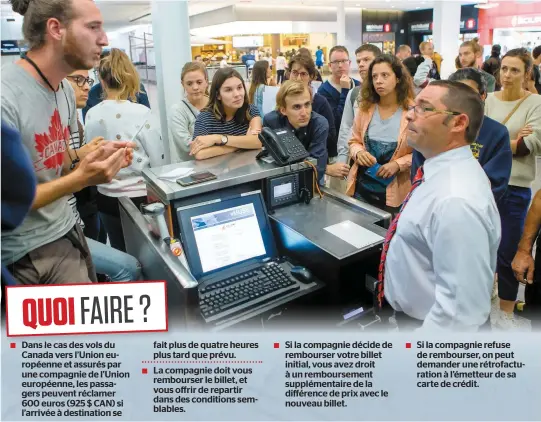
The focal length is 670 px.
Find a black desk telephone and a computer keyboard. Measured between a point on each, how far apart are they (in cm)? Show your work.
Black desk telephone: pixel (283, 146), depth ≈ 258.0 cm
Computer keyboard: pixel (245, 291), depth ≈ 233.2 cm
Difference in the image plane ≈ 54.5 cm
Depth difference = 258.0 - 233.2 = 24.8 cm
Total distance = sqrt(difference in the image plane^2 + depth difference^2) = sqrt(54.5^2 + 24.8^2) = 59.9 cm
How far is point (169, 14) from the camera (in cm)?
368.3
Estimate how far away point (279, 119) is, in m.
3.061
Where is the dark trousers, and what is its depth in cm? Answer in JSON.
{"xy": [511, 237], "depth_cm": 316.4}
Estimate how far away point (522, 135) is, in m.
3.057
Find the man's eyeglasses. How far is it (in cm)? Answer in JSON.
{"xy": [431, 110], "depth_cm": 216.5}
